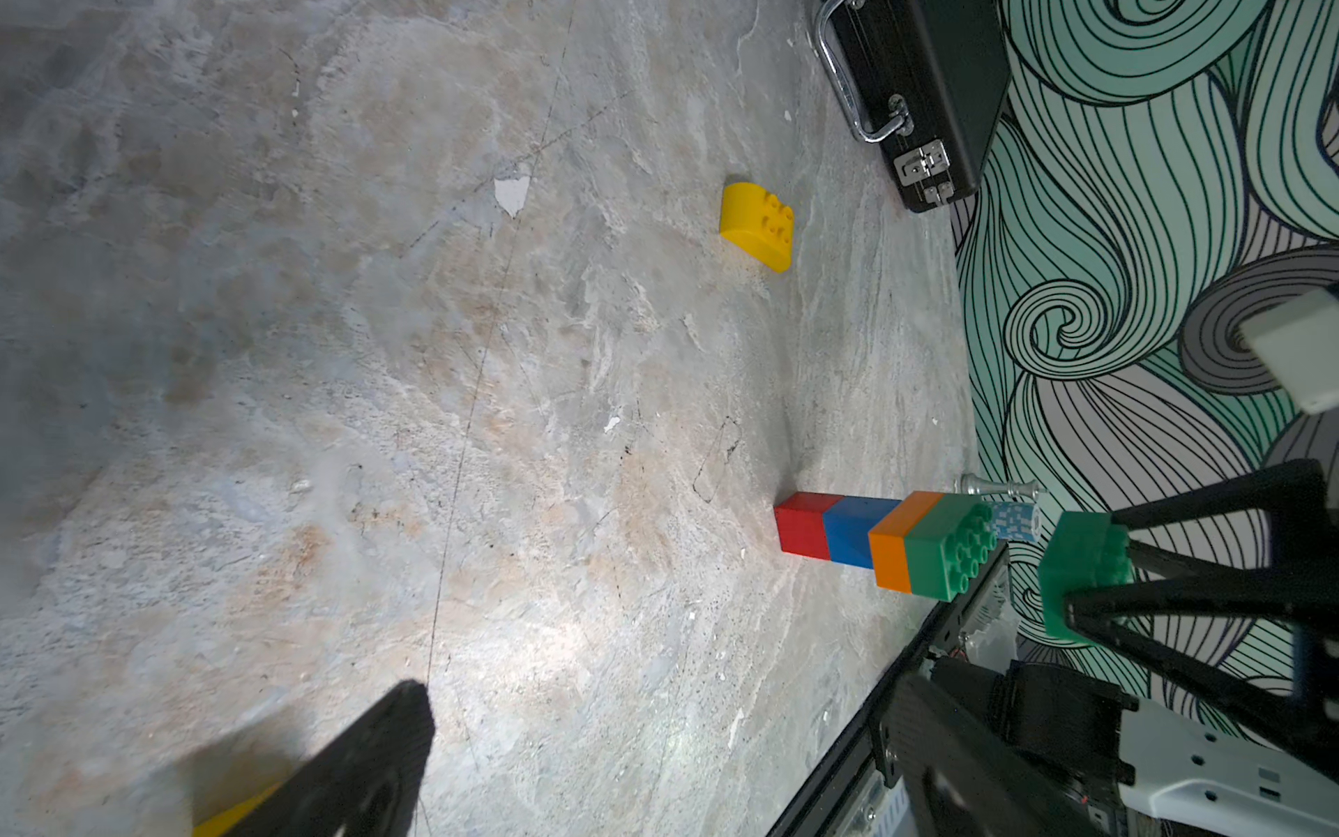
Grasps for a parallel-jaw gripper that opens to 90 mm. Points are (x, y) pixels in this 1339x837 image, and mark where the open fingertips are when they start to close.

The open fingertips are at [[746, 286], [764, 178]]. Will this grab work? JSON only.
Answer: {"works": true}

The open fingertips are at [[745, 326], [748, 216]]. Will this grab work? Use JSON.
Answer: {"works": false, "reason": "finger_hits_object"}

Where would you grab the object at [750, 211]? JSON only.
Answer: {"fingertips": [[753, 282], [755, 175]]}

